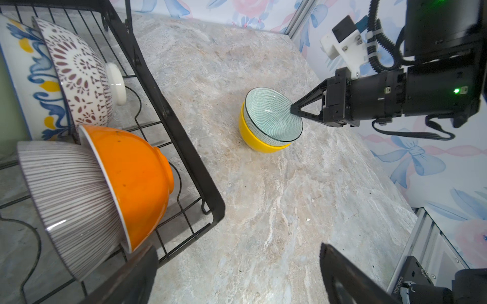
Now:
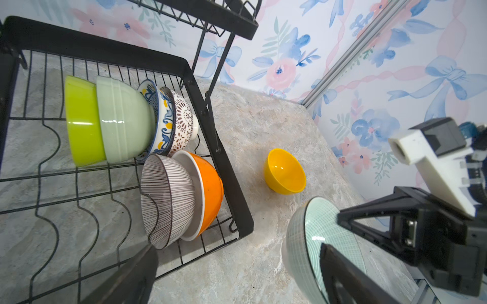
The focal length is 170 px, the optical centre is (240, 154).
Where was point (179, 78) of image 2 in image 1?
[97, 15]
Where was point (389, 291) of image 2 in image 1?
[390, 230]
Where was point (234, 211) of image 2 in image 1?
[202, 190]
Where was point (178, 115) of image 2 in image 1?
[61, 65]
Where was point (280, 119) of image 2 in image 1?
[258, 57]
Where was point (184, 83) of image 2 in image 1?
[106, 21]
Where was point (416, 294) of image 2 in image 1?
[415, 225]
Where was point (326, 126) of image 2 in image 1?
[316, 58]
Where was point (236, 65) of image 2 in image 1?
out of view
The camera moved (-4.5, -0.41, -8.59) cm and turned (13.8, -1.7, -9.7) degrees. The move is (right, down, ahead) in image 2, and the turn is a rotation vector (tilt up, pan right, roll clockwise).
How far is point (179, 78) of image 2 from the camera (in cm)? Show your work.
Match in image 1: (97, 15)
Lens distortion: small, but non-square pixels can throw off triangulation
Estimated depth ≈ 45.0 cm
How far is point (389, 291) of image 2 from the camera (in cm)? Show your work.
Match in image 1: (390, 230)
Lens distortion: small, but non-square pixels can throw off triangulation
Estimated depth ≈ 41.0 cm
